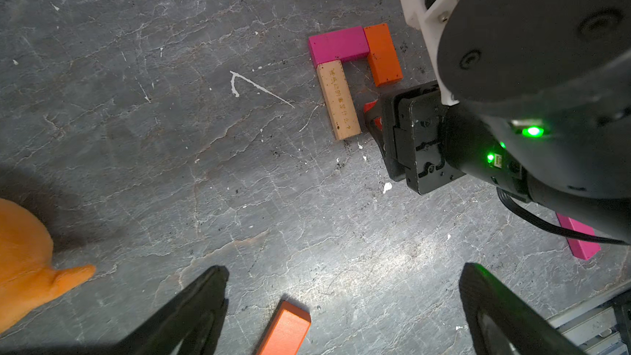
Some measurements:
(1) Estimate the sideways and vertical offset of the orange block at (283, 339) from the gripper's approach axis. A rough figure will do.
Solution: Move 5 centimetres to the left and 15 centimetres down.
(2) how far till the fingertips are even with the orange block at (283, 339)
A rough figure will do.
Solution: 6 centimetres ahead.
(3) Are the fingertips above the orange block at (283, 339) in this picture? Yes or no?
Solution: Yes.
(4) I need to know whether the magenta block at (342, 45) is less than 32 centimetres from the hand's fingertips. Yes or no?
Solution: yes
